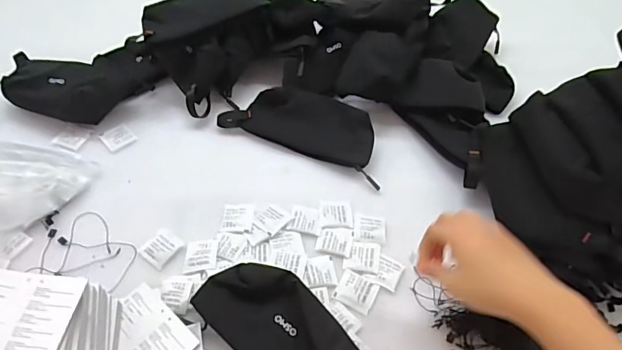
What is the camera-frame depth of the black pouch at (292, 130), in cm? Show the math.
Edges: (217, 120), (380, 186)
Physical span parallel to the image plane ≈ 25.0 cm
Span in the image = √((380 - 217)² + (186 - 120)²) = 176 px
Focal length ≈ 430 px
Distance = focal length · physical span / span in the image = 430 · 25.0 / 176 = 61.1 cm
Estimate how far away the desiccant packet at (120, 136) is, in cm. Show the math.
Edges: (104, 145), (131, 130)
Physical span parallel to the image plane ≈ 4.4 cm
Span in the image = √((131 - 104)² + (145 - 130)²) = 31 px
Distance = focal length · physical span / span in the image = 430 · 4.4 / 31 = 61.0 cm
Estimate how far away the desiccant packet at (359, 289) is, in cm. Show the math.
Edges: (338, 282), (374, 301)
Physical span parallel to the image plane ≈ 4.5 cm
Span in the image = √((374 - 338)² + (301 - 282)²) = 41 px
Distance = focal length · physical span / span in the image = 430 · 4.5 / 41 = 47.2 cm
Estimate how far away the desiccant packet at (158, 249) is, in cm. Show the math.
Edges: (174, 233), (147, 262)
Physical span parallel to the image plane ≈ 4.6 cm
Span in the image = √((174 - 147)² + (262 - 233)²) = 40 px
Distance = focal length · physical span / span in the image = 430 · 4.6 / 40 = 49.4 cm
